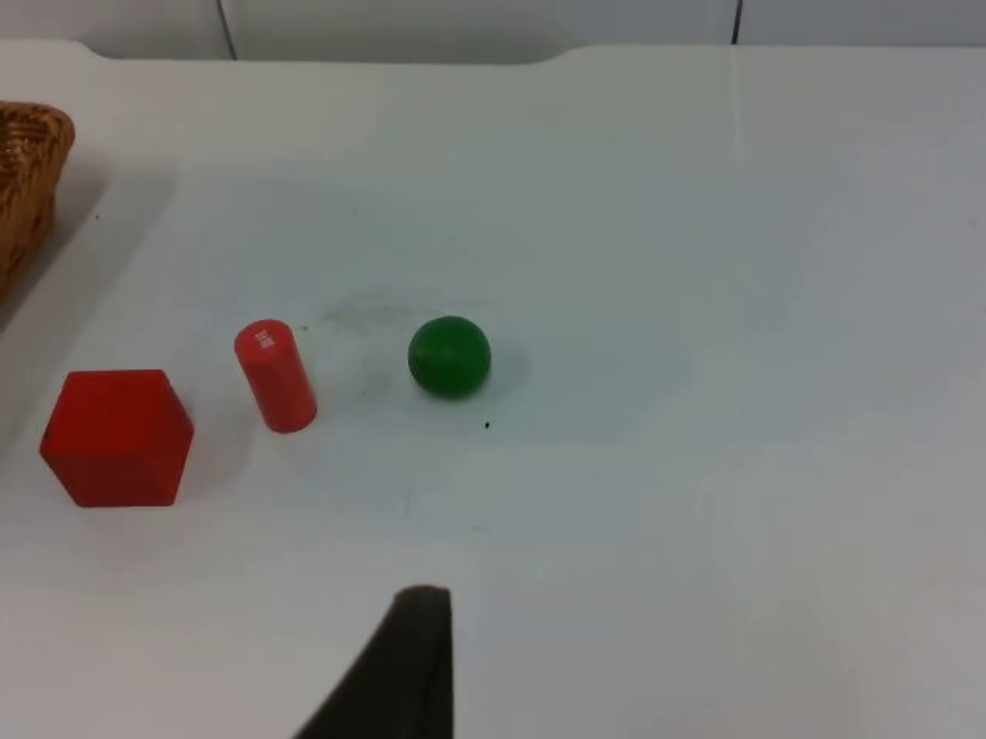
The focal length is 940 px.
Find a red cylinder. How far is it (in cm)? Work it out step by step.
Position in the image: (275, 374)
Opposite edges: (249, 385), (303, 367)
Size in the image = √((303 − 249)² + (385 − 367)²) = 57 px
True size ≈ 2.8 cm
Depth = focal length × true size / size in the image = 940 × 2.8 / 57 = 46.2 cm
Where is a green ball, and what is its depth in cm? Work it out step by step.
Position in the image: (450, 354)
Opposite edges: (407, 357), (490, 357)
Size in the image = 490 − 407 = 83 px
True size ≈ 4.4 cm
Depth = focal length × true size / size in the image = 940 × 4.4 / 83 = 49.8 cm
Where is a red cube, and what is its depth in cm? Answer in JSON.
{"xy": [117, 439], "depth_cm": 44.3}
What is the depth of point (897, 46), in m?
0.720
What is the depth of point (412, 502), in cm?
47.2
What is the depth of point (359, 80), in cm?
72.6
